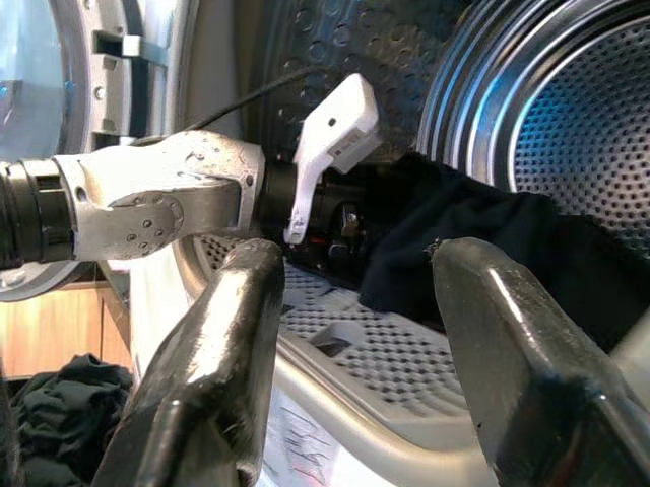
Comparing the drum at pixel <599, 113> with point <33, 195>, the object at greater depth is the drum at pixel <599, 113>.
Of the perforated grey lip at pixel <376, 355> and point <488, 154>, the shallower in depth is the perforated grey lip at pixel <376, 355>.
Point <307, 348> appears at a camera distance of 8.6 in.
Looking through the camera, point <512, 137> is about 25.3 in away.
